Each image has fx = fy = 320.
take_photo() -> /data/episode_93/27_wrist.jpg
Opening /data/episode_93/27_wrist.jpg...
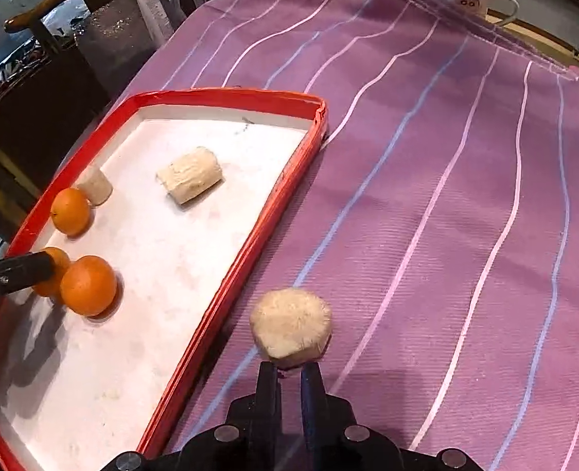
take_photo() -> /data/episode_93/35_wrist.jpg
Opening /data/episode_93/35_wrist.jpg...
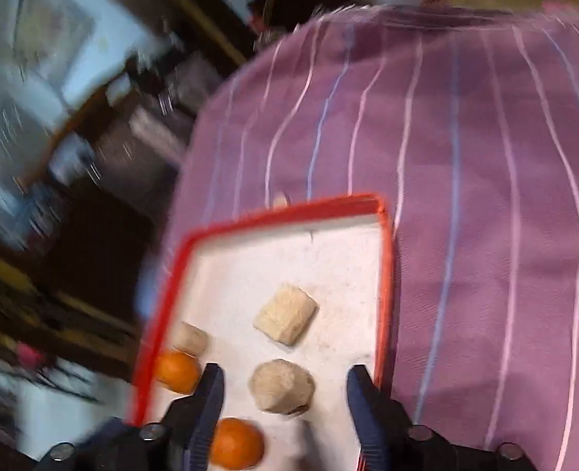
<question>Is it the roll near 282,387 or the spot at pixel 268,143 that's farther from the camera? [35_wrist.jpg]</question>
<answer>the spot at pixel 268,143</answer>
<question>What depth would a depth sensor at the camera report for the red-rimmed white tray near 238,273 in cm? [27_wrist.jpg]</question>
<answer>13.4 cm</answer>
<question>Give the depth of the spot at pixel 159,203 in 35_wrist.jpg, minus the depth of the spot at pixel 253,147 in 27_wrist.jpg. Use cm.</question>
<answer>46.4 cm</answer>
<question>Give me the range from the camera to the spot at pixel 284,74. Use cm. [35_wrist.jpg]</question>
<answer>35.1 cm</answer>
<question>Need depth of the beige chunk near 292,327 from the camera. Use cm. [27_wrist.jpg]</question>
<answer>11.9 cm</answer>
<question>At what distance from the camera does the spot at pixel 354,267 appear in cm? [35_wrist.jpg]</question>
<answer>20.7 cm</answer>
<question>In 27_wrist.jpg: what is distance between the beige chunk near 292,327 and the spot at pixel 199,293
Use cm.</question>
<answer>6.5 cm</answer>
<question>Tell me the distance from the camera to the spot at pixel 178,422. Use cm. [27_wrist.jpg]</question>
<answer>12.3 cm</answer>
